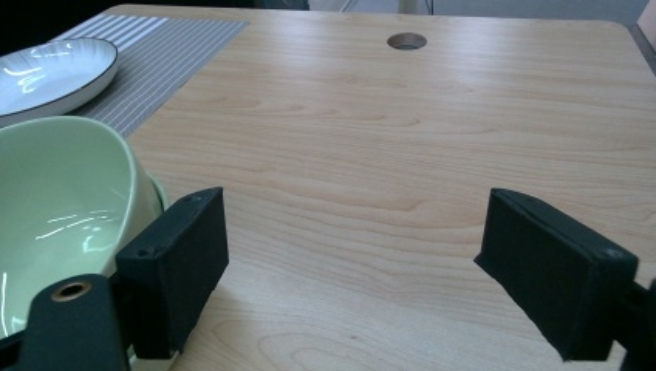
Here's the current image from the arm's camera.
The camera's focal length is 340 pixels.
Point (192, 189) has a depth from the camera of 28.2 cm.
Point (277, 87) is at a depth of 37.9 cm.
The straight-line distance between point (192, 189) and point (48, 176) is 11.3 cm.
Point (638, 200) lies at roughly 23.8 cm from the camera.
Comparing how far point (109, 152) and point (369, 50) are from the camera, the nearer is point (109, 152).
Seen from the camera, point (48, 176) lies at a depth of 17.4 cm.
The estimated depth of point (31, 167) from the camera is 17.0 cm.
